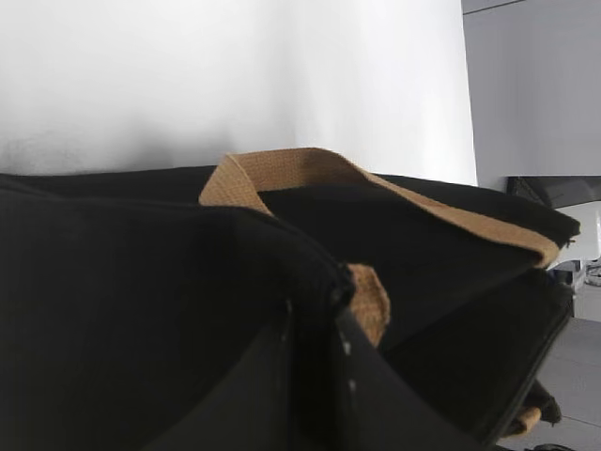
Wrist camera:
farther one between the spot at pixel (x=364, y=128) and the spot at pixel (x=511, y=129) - the spot at pixel (x=511, y=129)
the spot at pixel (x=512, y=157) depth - 108 centimeters
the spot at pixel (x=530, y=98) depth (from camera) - 100 centimeters
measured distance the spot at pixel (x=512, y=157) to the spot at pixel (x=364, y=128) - 81 centimeters
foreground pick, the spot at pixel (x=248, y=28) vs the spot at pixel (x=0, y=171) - the spot at pixel (x=0, y=171)
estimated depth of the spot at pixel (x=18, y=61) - 21 centimeters
